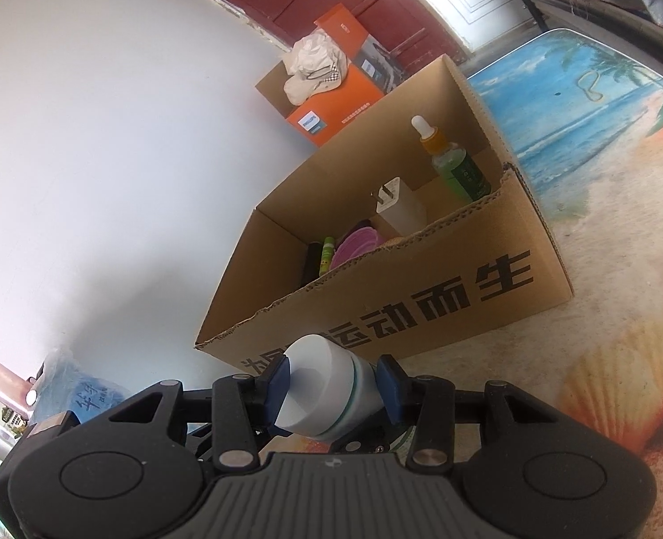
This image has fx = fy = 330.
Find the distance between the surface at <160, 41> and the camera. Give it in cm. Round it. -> 107 cm
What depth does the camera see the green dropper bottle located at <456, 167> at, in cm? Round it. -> 24 cm
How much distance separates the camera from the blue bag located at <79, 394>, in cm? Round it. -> 42 cm
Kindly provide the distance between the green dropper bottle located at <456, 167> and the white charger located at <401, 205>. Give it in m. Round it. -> 0.06 m
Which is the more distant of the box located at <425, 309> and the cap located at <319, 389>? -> the box
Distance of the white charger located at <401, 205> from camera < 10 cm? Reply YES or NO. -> NO
